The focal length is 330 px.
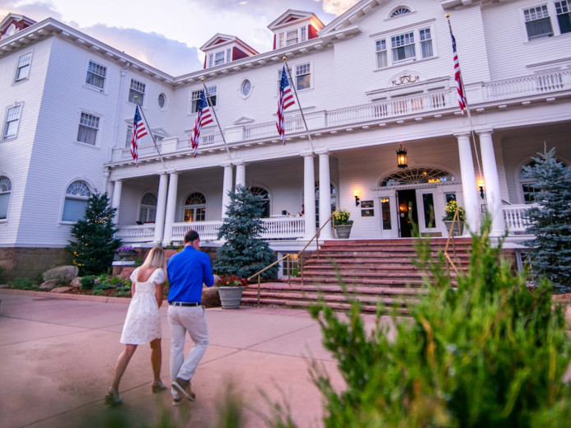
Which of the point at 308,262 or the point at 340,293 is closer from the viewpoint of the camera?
the point at 340,293

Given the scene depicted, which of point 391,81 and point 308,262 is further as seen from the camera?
point 391,81

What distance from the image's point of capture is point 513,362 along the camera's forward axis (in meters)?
1.41

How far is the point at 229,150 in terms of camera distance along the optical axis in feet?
55.3

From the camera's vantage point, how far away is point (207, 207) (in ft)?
69.8

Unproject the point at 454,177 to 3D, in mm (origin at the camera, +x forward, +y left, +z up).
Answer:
(15234, -7731, 1675)

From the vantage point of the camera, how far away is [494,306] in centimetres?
137

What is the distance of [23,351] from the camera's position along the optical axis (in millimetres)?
5478

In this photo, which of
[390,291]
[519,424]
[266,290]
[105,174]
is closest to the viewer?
[519,424]

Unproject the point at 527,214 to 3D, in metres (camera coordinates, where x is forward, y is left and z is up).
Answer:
(9.61, -7.01, -0.01)

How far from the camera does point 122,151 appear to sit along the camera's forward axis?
20.4 meters

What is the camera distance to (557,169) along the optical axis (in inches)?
364

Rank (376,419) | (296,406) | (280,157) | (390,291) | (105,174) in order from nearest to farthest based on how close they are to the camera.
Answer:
(376,419) < (296,406) < (390,291) < (280,157) < (105,174)

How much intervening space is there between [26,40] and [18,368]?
70.8 feet

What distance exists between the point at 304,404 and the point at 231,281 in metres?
7.29

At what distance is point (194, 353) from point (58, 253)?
691 inches

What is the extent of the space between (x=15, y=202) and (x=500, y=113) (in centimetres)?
2206

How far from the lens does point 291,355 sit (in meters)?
5.01

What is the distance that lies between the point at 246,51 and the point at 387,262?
1877cm

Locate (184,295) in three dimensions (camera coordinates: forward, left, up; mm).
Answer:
(3992, 1203, -975)

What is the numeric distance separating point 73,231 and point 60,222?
1.07 meters

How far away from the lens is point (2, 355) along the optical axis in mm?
5217

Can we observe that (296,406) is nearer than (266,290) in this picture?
Yes
